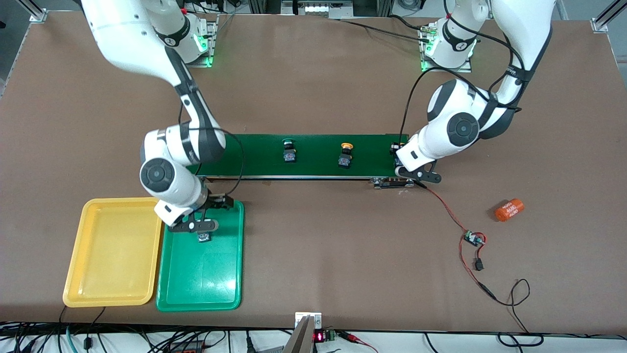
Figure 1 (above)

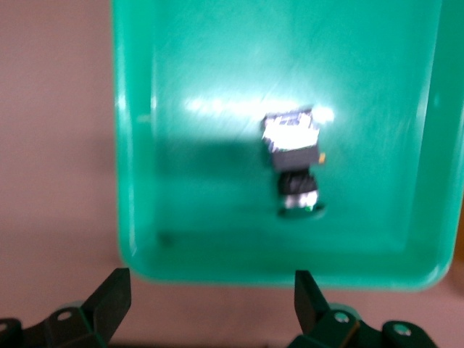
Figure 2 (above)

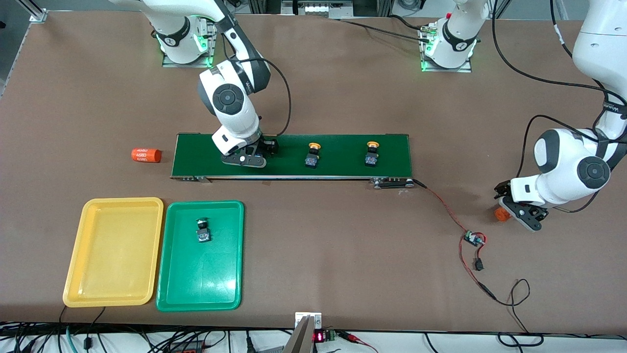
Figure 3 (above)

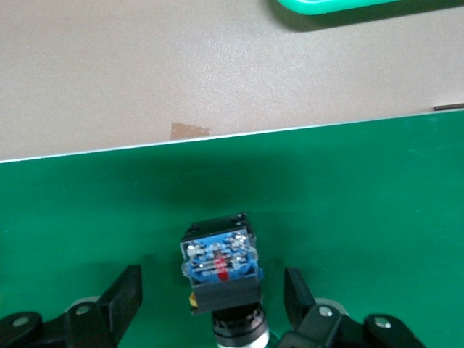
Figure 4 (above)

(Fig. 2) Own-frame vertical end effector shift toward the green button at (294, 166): Up.
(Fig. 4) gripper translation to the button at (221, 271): Right 5mm / up 17mm / back 28mm.
